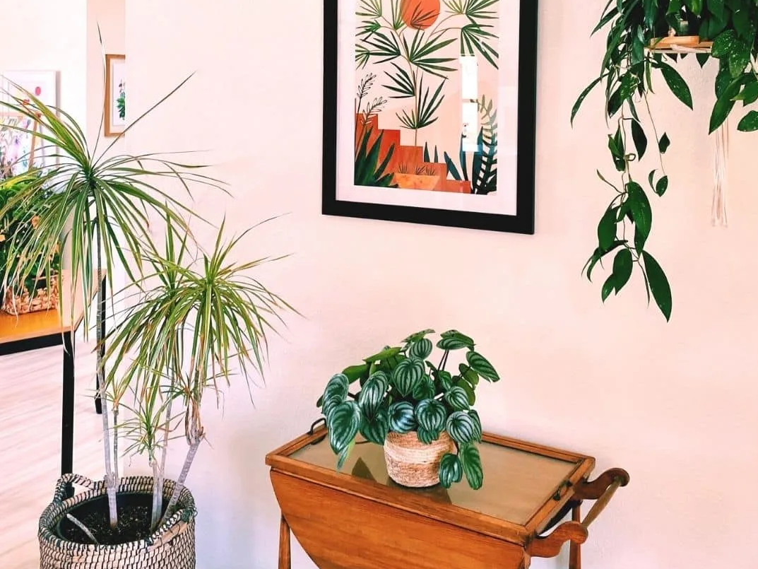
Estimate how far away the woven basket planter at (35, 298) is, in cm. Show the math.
Endpoints: (0, 306), (59, 291)
Actual size ≈ 35.1 cm
Size in pixels = sqrt((59 - 0)^2 + (306 - 291)^2) = 61 px
Focal length ≈ 860 px
Depth = focal length * actual size / size in pixels = 860 * 35.1 / 61 = 494.9 cm
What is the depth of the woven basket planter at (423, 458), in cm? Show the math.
Endpoints: (383, 452), (455, 452)
Actual size ≈ 13.8 cm
Size in pixels = 455 - 383 = 72 px
Depth = focal length * actual size / size in pixels = 860 * 13.8 / 72 = 164.8 cm
